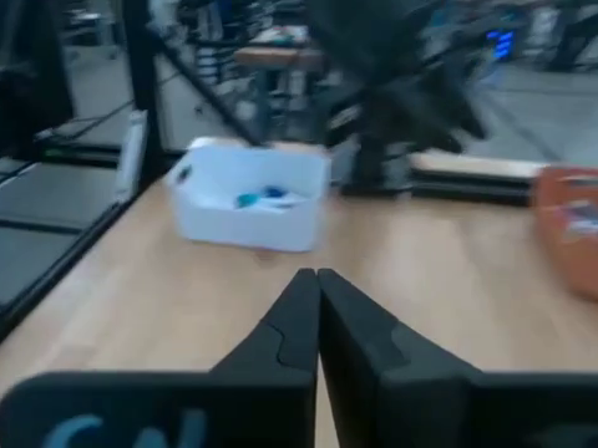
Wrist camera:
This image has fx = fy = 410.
Input: Compute the depth of the spot at pixel (x=237, y=138) in camera coordinates.
Output: The estimated depth of the spot at pixel (x=237, y=138) from the camera is 69.5 cm.
Input: Compute the depth of the spot at pixel (x=502, y=264) in camera coordinates.
Output: The estimated depth of the spot at pixel (x=502, y=264) from the camera is 47.7 cm.
Input: Compute the depth of the spot at pixel (x=449, y=339) in camera coordinates.
Output: The estimated depth of the spot at pixel (x=449, y=339) from the camera is 37.8 cm.
